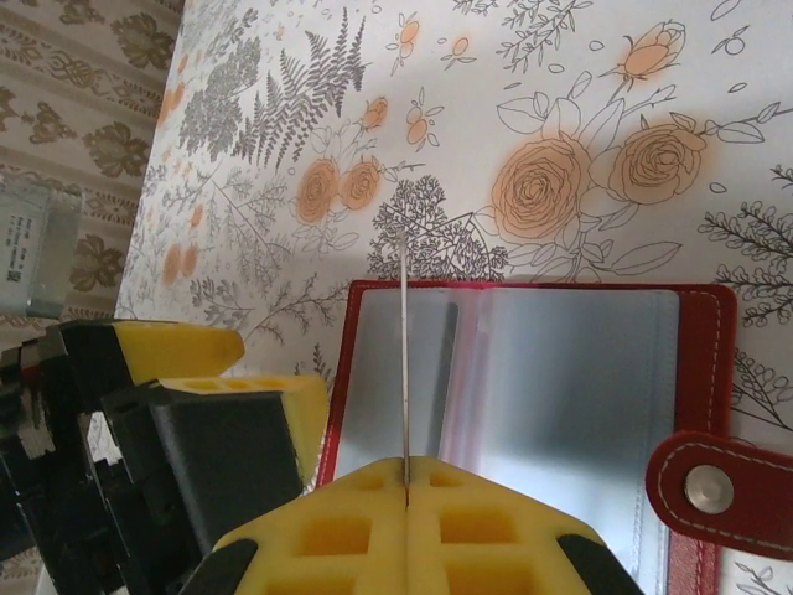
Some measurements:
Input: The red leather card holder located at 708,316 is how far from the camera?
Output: approximately 13.3 centimetres
